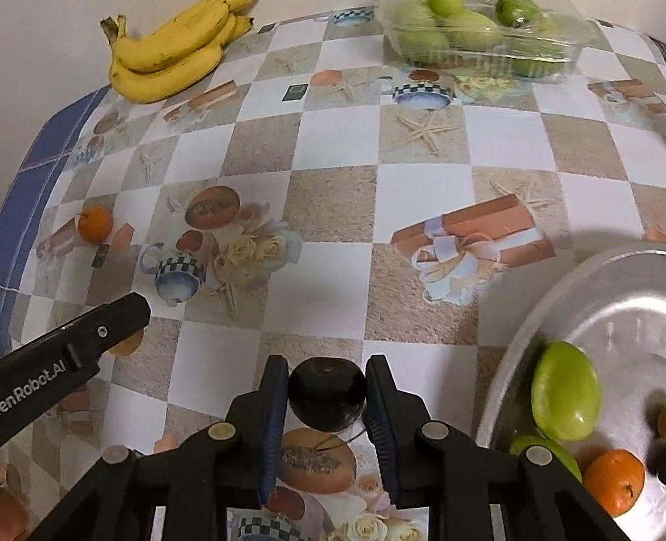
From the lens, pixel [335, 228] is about 0.233 metres away.
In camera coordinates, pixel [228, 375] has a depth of 0.215 metres.
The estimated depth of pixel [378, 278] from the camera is 0.214 metres.
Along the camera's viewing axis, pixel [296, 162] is 0.263 metres out.
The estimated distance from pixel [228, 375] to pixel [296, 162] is 0.166 metres.
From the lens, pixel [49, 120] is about 0.513 metres away.
